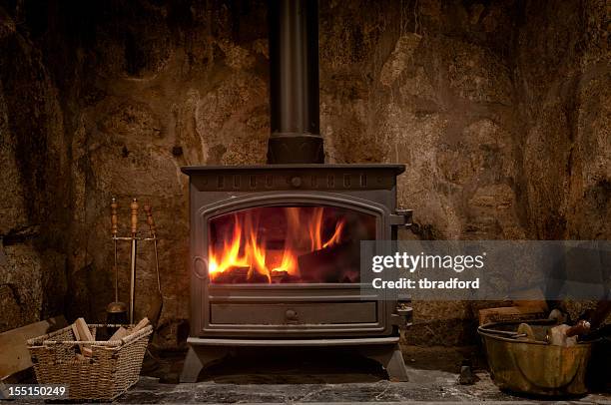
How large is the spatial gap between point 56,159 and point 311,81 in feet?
4.02

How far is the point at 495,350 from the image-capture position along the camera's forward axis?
2.38 meters

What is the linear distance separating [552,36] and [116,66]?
204 centimetres

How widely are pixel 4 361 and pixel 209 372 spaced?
0.77 meters

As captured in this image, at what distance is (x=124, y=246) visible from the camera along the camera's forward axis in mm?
3213

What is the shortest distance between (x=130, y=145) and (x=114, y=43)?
50cm

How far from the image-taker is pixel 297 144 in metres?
2.76

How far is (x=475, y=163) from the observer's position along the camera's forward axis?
322cm

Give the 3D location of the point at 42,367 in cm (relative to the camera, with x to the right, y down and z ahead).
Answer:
(-93, 58, 234)

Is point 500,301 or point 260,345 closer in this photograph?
point 260,345

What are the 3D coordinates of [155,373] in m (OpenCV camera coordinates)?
(-0.61, 0.70, 2.71)

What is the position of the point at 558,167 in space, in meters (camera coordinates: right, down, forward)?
(1.11, -0.16, 2.92)

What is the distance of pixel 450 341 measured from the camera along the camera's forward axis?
10.4 feet

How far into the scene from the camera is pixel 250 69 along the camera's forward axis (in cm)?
323

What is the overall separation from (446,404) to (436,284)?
103 cm

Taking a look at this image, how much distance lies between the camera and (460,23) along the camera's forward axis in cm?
325

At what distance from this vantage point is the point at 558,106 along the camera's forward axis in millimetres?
2910

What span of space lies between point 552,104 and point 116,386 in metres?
2.17

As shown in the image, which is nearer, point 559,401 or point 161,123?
point 559,401

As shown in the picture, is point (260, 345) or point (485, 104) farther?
point (485, 104)

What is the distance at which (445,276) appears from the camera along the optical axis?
3199 mm
